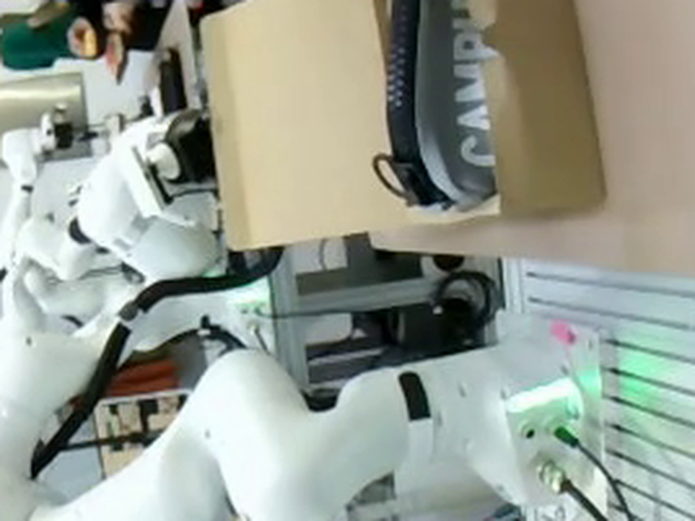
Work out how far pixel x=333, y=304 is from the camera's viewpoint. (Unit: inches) 101.4 inches
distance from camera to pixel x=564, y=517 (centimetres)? 103.7 centimetres
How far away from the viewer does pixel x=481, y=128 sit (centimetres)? 72.2 centimetres
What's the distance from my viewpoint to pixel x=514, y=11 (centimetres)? 67.6 centimetres
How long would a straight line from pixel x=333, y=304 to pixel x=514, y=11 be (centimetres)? 193.1 centimetres
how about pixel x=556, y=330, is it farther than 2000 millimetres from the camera no
